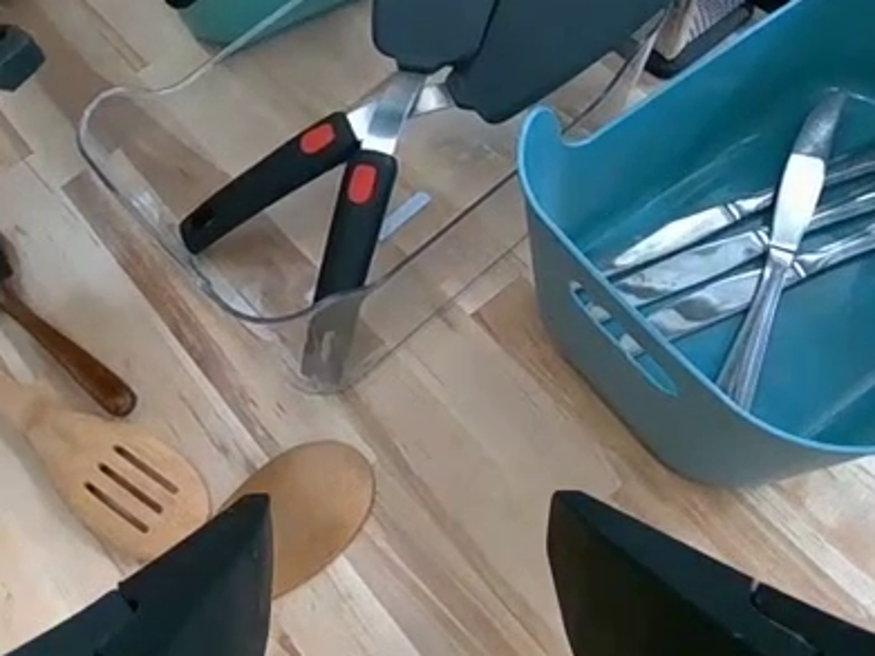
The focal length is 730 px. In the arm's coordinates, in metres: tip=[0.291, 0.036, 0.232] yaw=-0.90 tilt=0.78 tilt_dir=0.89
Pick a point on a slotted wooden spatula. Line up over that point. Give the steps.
Slotted wooden spatula: pixel (133, 489)
Spot straight below the gripper: (490, 639)
Offset right in the image ≈ -0.179 m
Offset up in the image ≈ 0.076 m
Image right, in the arm's axes = (cos(yaw), sin(yaw)) = (cos(-0.90), sin(-0.90)) = (0.622, -0.783)
Image up, in the arm's axes = (-sin(yaw), cos(yaw)) = (0.783, 0.622)
Move = offset right × image right + offset up × image up = -0.179 × (0.622, -0.783) + 0.076 × (0.783, 0.622) = (-0.052, 0.187) m
Target = tip + move = (0.291, 0.036) + (-0.052, 0.187) = (0.239, 0.223) m
Distance to move = √((-0.052)² + 0.187²) = 0.194 m
Already lined up (within 0.02 m)? 0.194 ≥ 0.02, so no
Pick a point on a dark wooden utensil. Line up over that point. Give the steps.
Dark wooden utensil: pixel (81, 368)
Spot straight below the gripper: (490, 639)
Offset right in the image ≈ -0.216 m
Offset up in the image ≈ 0.146 m
Image right, in the arm's axes = (cos(yaw), sin(yaw)) = (cos(-0.90), sin(-0.90)) = (0.622, -0.783)
Image up, in the arm's axes = (-sin(yaw), cos(yaw)) = (0.783, 0.622)
Move = offset right × image right + offset up × image up = -0.216 × (0.622, -0.783) + 0.146 × (0.783, 0.622) = (-0.020, 0.260) m
Target = tip + move = (0.291, 0.036) + (-0.020, 0.260) = (0.271, 0.296) m
Distance to move = √((-0.020)² + 0.260²) = 0.261 m
Already lined up (within 0.02 m)? 0.261 ≥ 0.02, so no
